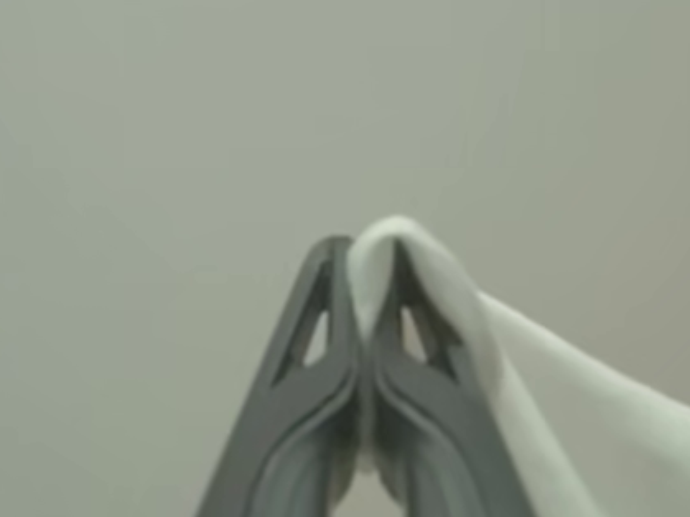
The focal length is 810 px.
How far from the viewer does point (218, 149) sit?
0.439 meters

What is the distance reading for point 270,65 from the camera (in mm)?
440

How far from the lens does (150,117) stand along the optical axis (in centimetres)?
44.2

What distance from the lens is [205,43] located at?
0.443m

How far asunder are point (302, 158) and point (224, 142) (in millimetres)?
44

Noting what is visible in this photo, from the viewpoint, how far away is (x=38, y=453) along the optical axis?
1.424 feet

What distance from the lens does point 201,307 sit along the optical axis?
1.437ft

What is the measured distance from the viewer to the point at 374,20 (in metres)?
0.437

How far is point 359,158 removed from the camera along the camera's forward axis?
430 mm

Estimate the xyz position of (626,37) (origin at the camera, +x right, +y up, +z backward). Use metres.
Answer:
(0.154, 0.121, -0.429)

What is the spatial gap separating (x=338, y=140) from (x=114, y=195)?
127mm

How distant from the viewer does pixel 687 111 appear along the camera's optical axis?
1.404 ft

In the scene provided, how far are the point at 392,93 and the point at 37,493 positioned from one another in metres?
0.288

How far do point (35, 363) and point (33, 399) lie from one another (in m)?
0.019

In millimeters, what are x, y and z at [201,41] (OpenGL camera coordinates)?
(-79, 122, -443)

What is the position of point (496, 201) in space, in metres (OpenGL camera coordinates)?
(0.082, 0.031, -0.428)
